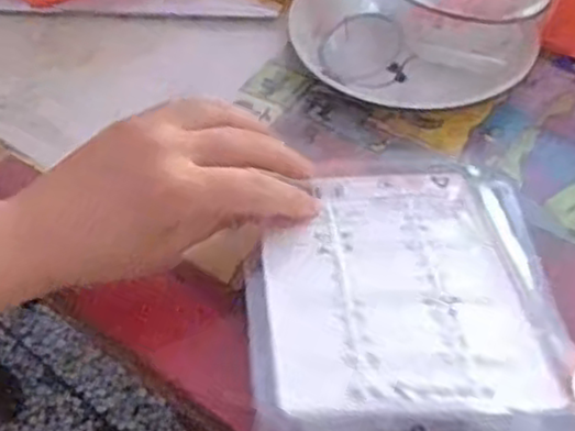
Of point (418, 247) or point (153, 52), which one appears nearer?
point (418, 247)

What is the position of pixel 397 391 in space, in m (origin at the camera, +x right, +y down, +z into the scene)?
(0.042, 0.069, 0.322)

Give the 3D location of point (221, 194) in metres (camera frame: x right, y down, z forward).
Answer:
(-0.031, -0.010, 0.361)

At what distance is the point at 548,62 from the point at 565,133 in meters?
0.066

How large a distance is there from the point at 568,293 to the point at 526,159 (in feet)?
0.292

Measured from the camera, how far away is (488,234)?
1.285 ft

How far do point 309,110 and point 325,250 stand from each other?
0.144 meters

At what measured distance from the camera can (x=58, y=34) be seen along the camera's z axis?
538 mm

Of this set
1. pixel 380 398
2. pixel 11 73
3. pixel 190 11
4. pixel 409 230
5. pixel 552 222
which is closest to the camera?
pixel 380 398

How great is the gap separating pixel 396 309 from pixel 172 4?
318mm

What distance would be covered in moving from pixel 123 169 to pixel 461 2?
244 millimetres

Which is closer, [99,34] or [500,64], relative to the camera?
[500,64]

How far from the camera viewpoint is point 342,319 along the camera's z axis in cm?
34.8

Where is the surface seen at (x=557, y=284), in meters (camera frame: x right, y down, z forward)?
(0.138, 0.034, 0.428)

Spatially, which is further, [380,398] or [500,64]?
[500,64]

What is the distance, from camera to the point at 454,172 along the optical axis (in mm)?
439

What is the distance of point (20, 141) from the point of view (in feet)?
1.560

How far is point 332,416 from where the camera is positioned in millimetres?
316

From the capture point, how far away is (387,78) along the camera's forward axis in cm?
50.2

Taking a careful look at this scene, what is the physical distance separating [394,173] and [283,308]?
12.6 centimetres

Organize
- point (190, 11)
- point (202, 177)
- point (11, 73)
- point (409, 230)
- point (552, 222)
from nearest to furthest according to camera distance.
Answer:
point (202, 177) → point (409, 230) → point (552, 222) → point (11, 73) → point (190, 11)

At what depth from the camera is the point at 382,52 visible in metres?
0.486

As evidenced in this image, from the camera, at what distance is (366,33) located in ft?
1.549
